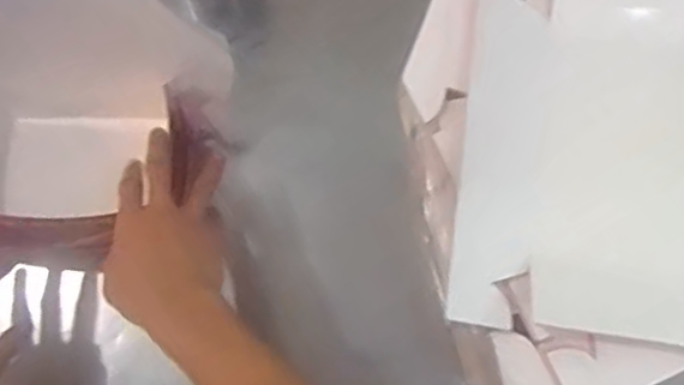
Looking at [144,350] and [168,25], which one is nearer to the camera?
[168,25]

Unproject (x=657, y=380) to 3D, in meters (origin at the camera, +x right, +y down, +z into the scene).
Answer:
(0.217, 0.130, 0.562)

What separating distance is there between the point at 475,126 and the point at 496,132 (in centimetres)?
1.7

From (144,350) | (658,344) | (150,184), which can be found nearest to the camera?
(658,344)

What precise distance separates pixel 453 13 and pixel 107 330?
41.1cm

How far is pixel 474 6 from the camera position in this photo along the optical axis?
630 mm

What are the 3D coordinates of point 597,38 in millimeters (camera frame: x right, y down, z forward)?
(199, -120, 629)

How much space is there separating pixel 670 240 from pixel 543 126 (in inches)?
4.95

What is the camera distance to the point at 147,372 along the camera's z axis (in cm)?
71.6

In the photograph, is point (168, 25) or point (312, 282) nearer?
point (168, 25)

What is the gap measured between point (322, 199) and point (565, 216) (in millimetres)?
256

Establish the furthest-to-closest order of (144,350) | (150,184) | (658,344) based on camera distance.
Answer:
(144,350) > (150,184) > (658,344)

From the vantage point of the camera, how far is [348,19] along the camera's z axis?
3.362ft

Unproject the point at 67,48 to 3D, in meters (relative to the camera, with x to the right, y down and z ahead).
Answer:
(-0.217, -0.114, 0.639)

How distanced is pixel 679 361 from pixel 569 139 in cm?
18.0

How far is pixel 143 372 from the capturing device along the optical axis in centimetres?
71.6

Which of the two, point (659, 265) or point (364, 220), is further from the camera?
point (364, 220)

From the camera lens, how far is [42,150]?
71.3 centimetres

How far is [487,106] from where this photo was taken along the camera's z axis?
2.045 ft

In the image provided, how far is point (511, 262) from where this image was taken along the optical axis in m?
0.585

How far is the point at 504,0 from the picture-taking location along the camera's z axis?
2.073ft

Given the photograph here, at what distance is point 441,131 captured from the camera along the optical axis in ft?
2.015

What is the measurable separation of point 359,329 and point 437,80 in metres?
0.246
